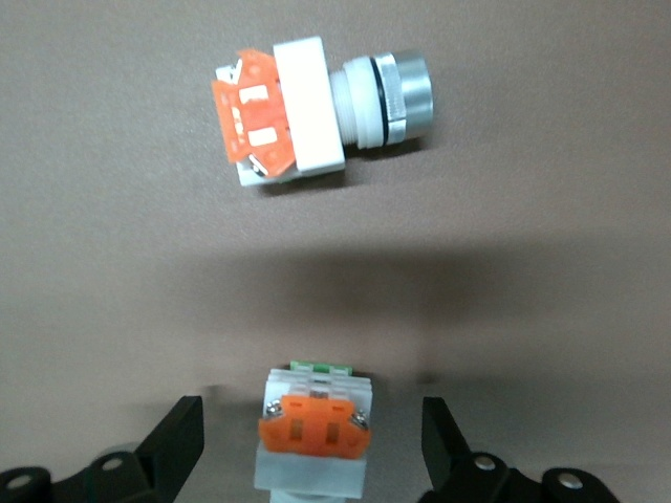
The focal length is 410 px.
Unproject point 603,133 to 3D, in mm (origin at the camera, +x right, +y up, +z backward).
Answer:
(95, 44, -144)

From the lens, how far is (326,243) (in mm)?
149

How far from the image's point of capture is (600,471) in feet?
0.530

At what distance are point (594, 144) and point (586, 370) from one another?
8.5 cm

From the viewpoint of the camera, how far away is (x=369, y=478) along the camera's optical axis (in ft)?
0.532

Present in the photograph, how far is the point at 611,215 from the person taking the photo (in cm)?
14.8

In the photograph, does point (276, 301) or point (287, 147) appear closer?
point (287, 147)

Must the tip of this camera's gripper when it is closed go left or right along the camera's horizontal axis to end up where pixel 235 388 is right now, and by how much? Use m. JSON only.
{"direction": "left", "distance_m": 0.030}

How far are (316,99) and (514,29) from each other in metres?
0.078

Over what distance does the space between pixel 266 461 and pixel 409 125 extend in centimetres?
11.7

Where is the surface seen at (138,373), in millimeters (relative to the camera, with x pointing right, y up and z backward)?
(-78, -46, -157)

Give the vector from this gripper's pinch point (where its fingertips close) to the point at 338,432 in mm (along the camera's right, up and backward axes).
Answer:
(10, 5, 33)

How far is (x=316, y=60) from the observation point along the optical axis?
115 mm

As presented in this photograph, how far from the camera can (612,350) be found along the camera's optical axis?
0.508ft

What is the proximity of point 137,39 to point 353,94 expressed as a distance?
8.3 cm

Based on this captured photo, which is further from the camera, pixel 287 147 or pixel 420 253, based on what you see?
pixel 420 253

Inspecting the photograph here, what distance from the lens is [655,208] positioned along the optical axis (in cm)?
14.7

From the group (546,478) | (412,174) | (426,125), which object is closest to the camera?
(546,478)

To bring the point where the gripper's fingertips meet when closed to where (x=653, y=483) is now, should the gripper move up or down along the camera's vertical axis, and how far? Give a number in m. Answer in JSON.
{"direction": "down", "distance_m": 0.029}

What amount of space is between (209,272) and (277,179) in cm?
4.9

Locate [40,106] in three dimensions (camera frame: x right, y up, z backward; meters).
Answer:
(-0.106, 0.053, -0.143)

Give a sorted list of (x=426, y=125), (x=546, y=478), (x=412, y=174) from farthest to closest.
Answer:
(x=412, y=174)
(x=426, y=125)
(x=546, y=478)

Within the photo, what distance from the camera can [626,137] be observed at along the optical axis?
0.144 metres

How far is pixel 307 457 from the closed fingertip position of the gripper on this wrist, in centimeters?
3.2

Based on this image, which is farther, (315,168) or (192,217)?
(192,217)

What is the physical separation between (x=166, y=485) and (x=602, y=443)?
6.35 inches

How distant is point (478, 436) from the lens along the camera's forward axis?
160mm
